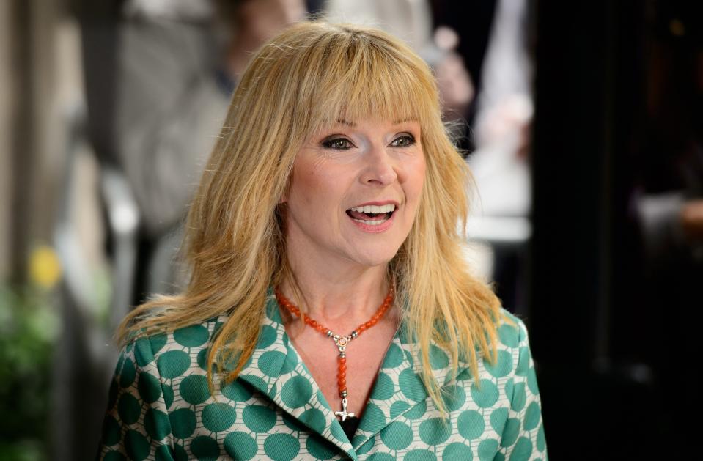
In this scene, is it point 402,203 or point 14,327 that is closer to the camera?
point 402,203

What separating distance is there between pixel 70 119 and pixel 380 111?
177 inches

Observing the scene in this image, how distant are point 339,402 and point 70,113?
4.34 metres

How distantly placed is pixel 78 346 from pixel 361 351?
4.15m

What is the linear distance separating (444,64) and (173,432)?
344cm

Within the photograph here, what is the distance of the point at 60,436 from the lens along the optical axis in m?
7.66

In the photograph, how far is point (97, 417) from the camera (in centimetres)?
755

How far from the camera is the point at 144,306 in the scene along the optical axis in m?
3.35

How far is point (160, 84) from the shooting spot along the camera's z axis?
7.11m

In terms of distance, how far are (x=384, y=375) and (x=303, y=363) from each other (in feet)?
0.46

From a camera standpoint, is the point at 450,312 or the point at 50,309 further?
the point at 50,309

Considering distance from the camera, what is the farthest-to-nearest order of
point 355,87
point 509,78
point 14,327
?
1. point 14,327
2. point 509,78
3. point 355,87

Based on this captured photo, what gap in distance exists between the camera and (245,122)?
3221 millimetres

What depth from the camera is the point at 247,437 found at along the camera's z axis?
3.11m

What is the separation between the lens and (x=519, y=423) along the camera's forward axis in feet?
11.1

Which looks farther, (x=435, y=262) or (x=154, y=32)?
(x=154, y=32)

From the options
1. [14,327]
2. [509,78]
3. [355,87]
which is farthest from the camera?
[14,327]

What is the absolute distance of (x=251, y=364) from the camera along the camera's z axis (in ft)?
10.5

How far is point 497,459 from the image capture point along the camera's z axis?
11.1ft

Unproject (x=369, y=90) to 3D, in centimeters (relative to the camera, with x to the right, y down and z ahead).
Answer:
(3, -22, 305)

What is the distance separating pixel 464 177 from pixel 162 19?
378 cm

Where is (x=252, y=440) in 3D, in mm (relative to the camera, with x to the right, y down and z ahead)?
(-158, 337, 3109)

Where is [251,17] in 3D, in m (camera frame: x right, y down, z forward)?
(-0.36, -0.77, 7.04)
